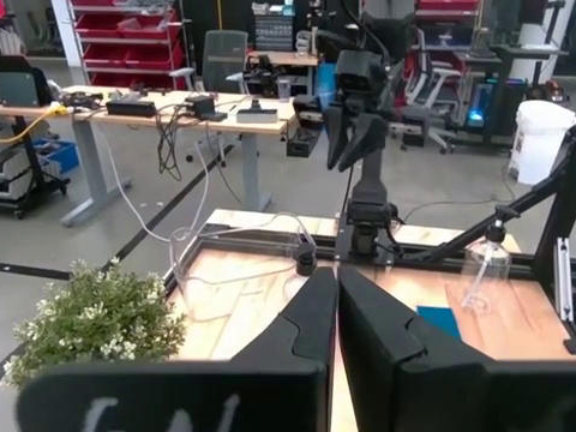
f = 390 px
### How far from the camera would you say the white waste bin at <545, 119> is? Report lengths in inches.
117.2 inches

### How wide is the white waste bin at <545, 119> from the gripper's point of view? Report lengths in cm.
35.0 centimetres

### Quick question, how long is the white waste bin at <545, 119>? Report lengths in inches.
24.7 inches

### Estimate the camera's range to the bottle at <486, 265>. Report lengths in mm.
685 millimetres

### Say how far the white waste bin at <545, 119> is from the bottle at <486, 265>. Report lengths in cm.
290.0 centimetres

